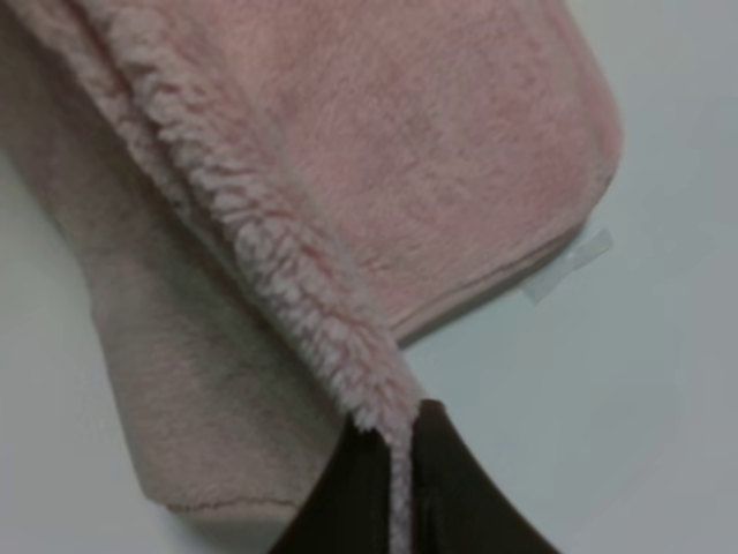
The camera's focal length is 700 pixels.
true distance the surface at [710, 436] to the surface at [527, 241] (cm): 12
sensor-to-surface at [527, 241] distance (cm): 24
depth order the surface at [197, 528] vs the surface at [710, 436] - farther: surface at [710, 436]
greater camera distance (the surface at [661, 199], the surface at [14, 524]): surface at [661, 199]
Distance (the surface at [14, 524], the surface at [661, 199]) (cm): 27
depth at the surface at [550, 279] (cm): 27
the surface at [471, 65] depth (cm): 24
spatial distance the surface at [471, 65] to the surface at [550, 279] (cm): 9
